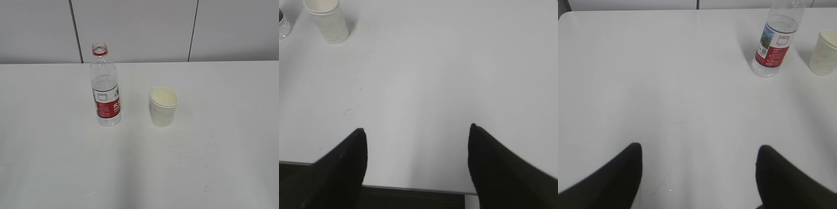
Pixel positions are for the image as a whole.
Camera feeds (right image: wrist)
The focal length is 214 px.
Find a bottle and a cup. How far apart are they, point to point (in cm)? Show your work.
Bottle: pixel (773, 46), depth: about 42.4 cm
Cup: pixel (826, 52), depth: about 45.5 cm
Gap in the image plane: about 12.1 cm
Depth gap = 45.5 - 42.4 = 3.1 cm
Straight-line distance = sqrt(gap in the image plane^2 + depth gap^2) = sqrt(12.1^2 + 3.1^2) = 12.5 cm
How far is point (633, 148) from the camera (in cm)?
10.8
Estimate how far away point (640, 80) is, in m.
0.46
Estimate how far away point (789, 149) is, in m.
0.37
